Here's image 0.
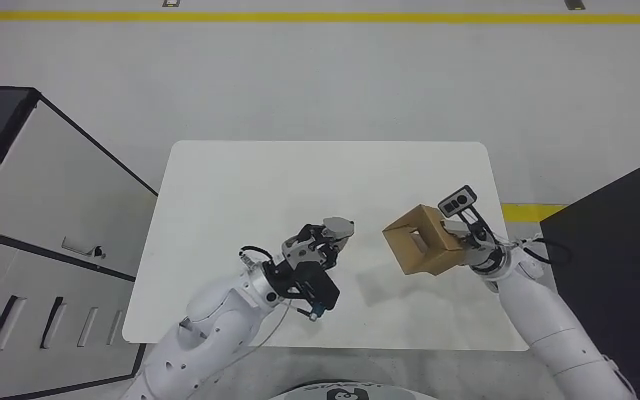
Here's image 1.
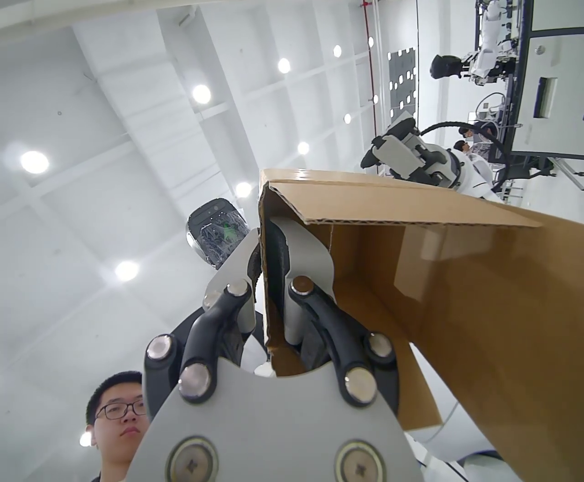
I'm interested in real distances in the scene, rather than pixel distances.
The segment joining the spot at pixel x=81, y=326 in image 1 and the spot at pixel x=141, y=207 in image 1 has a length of 6.8 feet.
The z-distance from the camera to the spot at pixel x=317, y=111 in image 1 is 17.7 feet.
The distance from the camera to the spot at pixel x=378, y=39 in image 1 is 20.3 feet.
